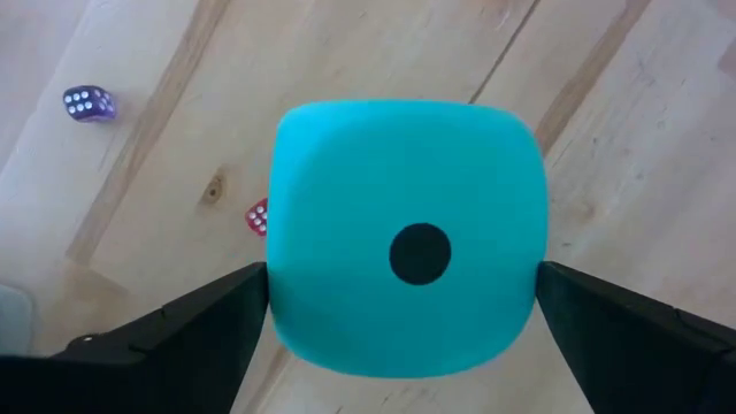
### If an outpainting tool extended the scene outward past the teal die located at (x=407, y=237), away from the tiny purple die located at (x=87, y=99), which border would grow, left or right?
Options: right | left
right

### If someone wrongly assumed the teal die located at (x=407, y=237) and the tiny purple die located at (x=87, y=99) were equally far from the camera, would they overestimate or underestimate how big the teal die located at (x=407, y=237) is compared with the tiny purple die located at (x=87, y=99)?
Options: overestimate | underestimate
overestimate

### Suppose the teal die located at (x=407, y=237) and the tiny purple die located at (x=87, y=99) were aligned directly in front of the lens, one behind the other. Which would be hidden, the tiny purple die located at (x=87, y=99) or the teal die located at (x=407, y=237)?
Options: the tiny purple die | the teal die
the tiny purple die

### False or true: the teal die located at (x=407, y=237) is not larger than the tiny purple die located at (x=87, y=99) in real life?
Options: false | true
false

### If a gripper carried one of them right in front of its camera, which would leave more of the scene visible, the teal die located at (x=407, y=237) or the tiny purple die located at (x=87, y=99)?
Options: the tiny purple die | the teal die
the tiny purple die

